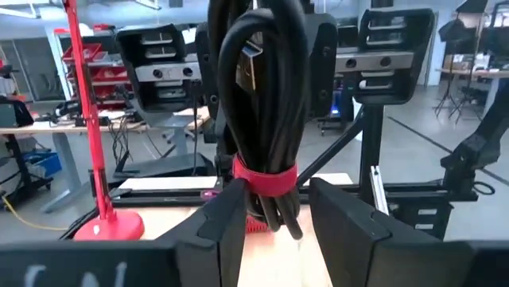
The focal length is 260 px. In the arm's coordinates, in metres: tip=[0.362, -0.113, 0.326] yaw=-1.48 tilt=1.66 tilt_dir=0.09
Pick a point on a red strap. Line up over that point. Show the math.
Red strap: pixel (271, 186)
Spot straight below the gripper: (280, 191)
Offset right in the image ≈ -0.003 m
Offset up in the image ≈ -0.005 m
Image right, in the arm's axes = (cos(yaw), sin(yaw)) = (cos(-1.48), sin(-1.48)) = (0.091, -0.996)
Image up, in the arm's axes = (-sin(yaw), cos(yaw)) = (0.996, 0.091)
Move = offset right · image right + offset up · image up = -0.003 · (0.091, -0.996) + (-0.005) · (0.996, 0.091) = (-0.005, 0.003) m
New position = tip + move = (0.362, -0.113) + (-0.005, 0.003) = (0.357, -0.110) m
Length of the move = √((-0.005)² + 0.003²) = 0.006 m
Already lined up (within 0.02 m)? 0.006 < 0.02, so yes
